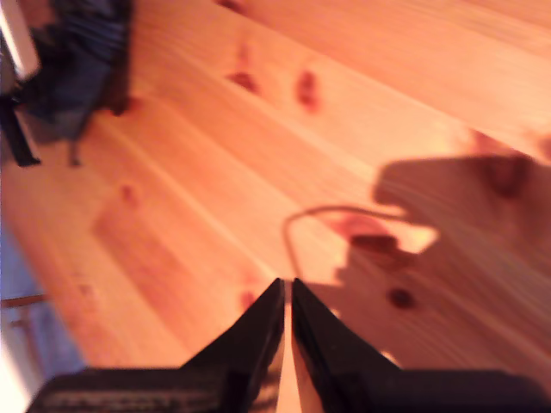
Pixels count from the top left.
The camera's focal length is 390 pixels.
closest to cam between point (149, 141) and point (210, 289)?

point (210, 289)

Is point (209, 279) at less than 10 cm from the camera? True or false?

False.

checking depth order, point (52, 226) or point (459, 380) nearer the camera?

point (459, 380)

Which is closer: point (82, 319), point (197, 342)?

point (197, 342)

